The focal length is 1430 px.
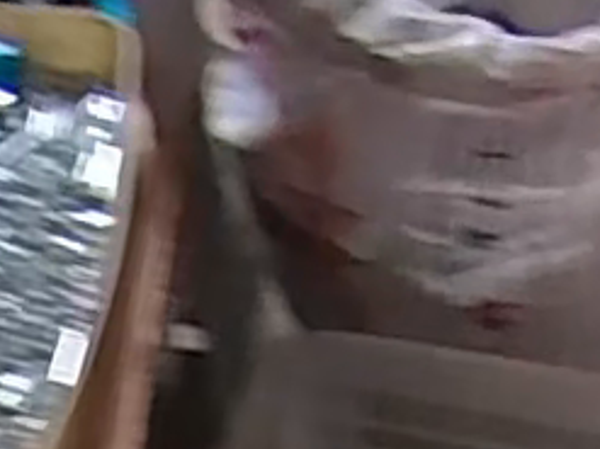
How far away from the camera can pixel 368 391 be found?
1050 millimetres

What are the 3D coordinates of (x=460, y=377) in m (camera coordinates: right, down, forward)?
(0.115, 0.110, 1.024)

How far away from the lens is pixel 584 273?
107.6 centimetres

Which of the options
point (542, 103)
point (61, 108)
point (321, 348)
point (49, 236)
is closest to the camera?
point (49, 236)

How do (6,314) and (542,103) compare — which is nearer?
(6,314)

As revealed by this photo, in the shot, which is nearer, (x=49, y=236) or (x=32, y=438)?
(x=32, y=438)

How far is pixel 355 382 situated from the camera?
41.25 inches

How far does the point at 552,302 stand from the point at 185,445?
38.5 centimetres

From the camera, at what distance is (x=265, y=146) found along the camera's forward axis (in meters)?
1.113

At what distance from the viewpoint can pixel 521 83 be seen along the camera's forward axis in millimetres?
932

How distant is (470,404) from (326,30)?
0.293 meters

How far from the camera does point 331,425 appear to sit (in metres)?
1.077

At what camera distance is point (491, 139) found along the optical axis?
985 millimetres

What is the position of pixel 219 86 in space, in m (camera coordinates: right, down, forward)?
(-0.065, -0.113, 1.163)

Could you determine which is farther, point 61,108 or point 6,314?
point 61,108

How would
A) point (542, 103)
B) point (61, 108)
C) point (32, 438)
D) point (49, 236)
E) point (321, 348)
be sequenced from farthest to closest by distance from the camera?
point (321, 348) → point (542, 103) → point (61, 108) → point (49, 236) → point (32, 438)

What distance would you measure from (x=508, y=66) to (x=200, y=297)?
624 millimetres

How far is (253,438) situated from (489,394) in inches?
7.05

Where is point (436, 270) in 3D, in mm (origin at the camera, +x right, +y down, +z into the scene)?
(102, 34, 1066)

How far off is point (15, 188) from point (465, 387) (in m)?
0.455

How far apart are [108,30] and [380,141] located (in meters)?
0.328

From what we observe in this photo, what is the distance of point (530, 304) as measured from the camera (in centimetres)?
108.2

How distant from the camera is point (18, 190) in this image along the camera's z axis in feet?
2.217
